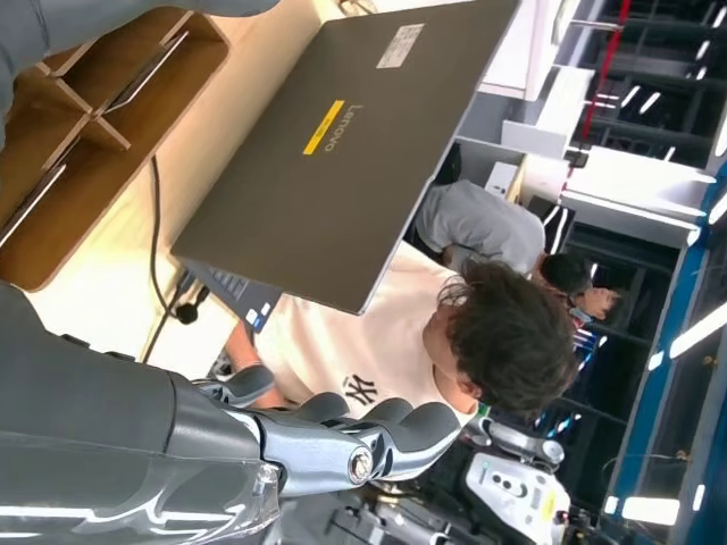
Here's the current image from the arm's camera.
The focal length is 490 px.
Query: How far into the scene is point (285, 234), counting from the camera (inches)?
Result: 17.4
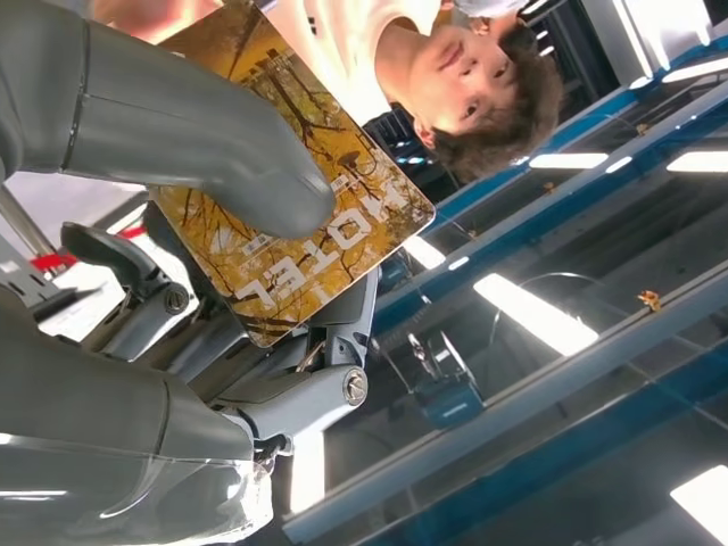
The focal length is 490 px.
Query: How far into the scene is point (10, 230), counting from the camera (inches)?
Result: 64.1
